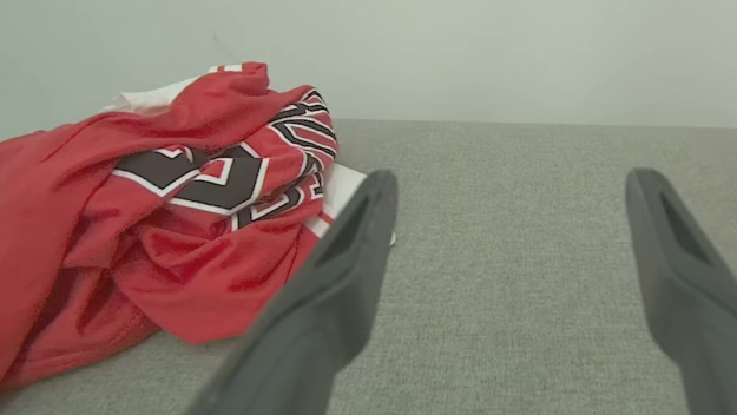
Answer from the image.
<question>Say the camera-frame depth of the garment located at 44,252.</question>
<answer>11 in.</answer>
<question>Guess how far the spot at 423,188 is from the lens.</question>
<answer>15 in.</answer>
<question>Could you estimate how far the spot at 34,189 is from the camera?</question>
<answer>11 in.</answer>
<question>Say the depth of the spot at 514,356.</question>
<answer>10 in.</answer>
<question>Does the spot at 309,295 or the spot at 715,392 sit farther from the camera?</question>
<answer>The spot at 309,295.</answer>
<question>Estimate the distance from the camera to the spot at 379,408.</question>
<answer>10 in.</answer>
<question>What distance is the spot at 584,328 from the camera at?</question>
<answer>10 in.</answer>
